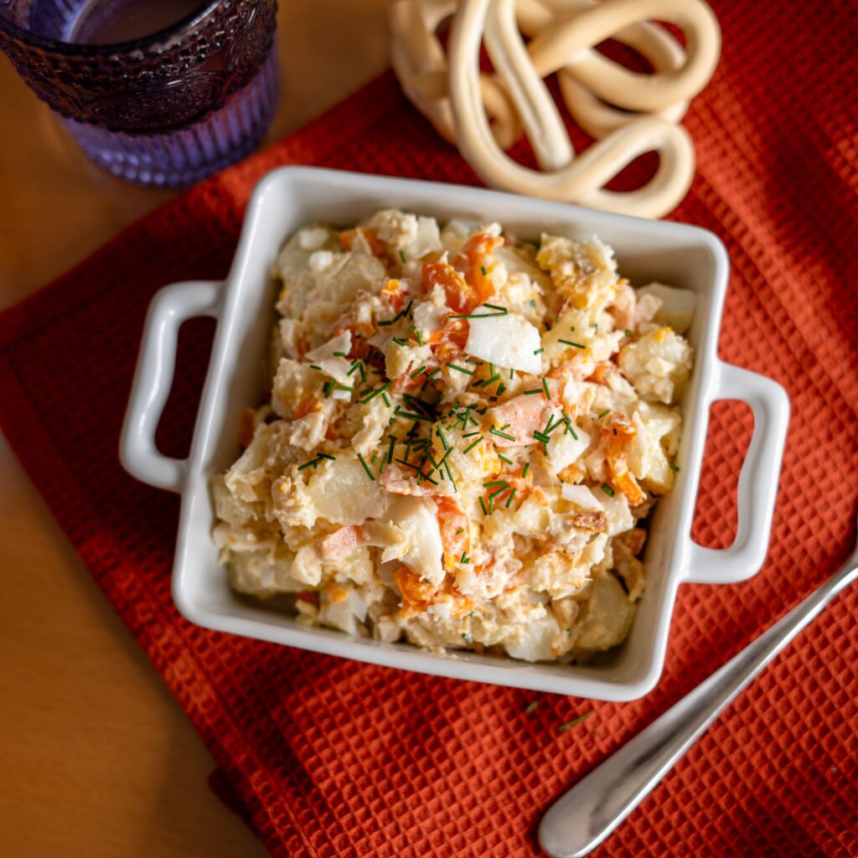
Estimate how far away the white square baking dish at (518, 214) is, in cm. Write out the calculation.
Opposite edges: (135, 365), (780, 483)
True size ~ 18.9 cm
Size in pixels = sqrt((780 - 135)**2 + (483 - 365)**2) = 656 px
Focal length ~ 1840 px
Depth = focal length * true size / size in pixels = 1840 * 18.9 / 656 = 53.0 cm
